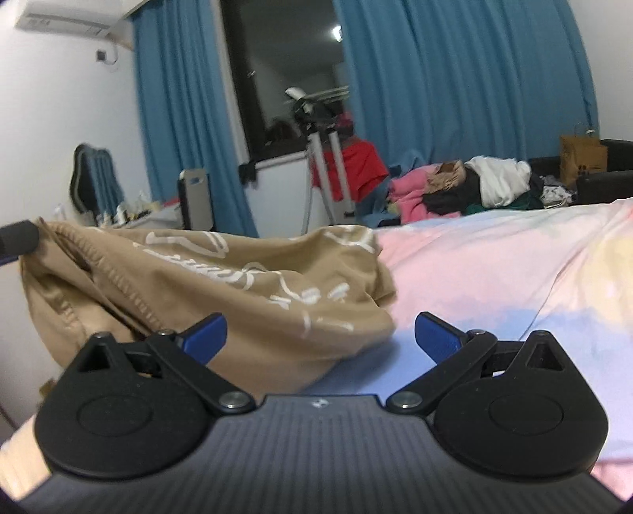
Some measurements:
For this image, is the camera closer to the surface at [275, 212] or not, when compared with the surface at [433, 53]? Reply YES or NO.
NO
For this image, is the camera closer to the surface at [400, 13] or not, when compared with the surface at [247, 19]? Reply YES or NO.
YES
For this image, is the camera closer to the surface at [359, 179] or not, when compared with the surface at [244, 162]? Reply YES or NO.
YES
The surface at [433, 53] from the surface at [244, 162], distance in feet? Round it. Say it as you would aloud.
four feet
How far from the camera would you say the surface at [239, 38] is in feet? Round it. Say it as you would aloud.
five feet
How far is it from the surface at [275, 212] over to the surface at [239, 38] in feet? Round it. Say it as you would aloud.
four feet
